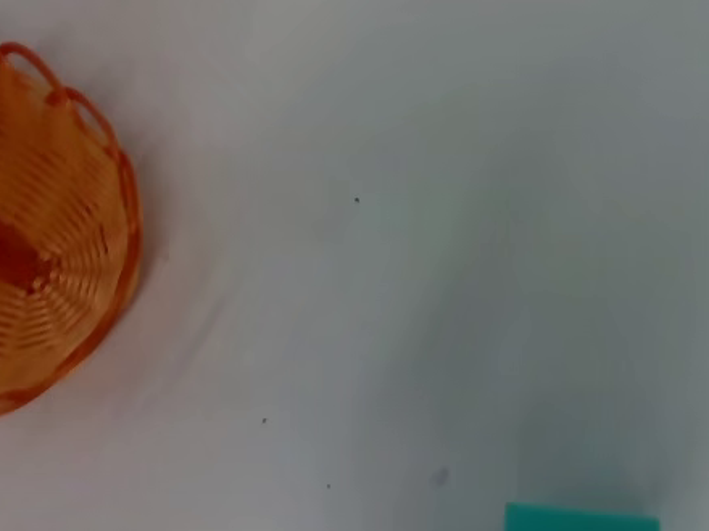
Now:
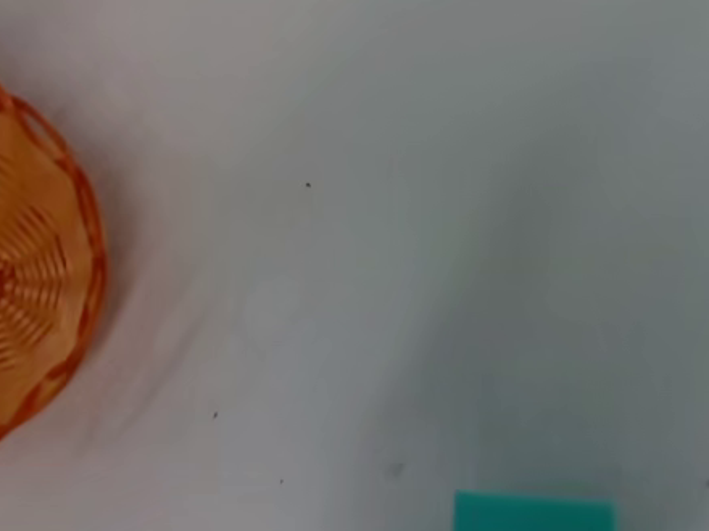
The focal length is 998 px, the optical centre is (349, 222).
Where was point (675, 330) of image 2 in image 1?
[707, 336]
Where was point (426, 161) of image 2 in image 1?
[469, 166]
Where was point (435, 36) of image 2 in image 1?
[482, 46]
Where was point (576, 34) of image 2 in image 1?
[617, 49]
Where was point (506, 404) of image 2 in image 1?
[542, 402]
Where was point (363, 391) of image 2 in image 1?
[404, 386]
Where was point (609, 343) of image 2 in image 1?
[643, 346]
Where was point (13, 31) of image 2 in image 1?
[70, 28]
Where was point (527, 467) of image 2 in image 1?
[561, 463]
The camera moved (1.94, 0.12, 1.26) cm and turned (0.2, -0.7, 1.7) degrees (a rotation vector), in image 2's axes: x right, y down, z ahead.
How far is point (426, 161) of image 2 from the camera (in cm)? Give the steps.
In image 1: (469, 166)
Lens distortion: small
Corrected for the turn = (469, 166) rotated by (-0.2, 0.7, -1.7) degrees = (480, 166)
Shift in x = 480 − 426 = 54 px
Pixels from centre = 480 − 349 = 131 px
Depth = (focal length × move right − pixels from centre × move ahead) ÷ shift = (998 × 1.94 − 131 × 1.26) ÷ 54 = (1936.12 − 165.06) ÷ 54 = 1771.06 ÷ 54 = 32.8 cm
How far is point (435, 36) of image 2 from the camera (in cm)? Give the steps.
In image 1: (482, 46)
Lens distortion: small
Corrected for the turn = (482, 46) rotated by (-0.2, 0.7, -1.7) degrees = (489, 45)
Shift in x = 489 − 435 = 54 px
Pixels from centre = 489 − 349 = 140 px
Depth = (focal length × move right − pixels from centre × move ahead) ÷ shift = (998 × 1.94 − 140 × 1.26) ÷ 54 = (1936.12 − 176.4) ÷ 54 = 1759.72 ÷ 54 = 32.6 cm
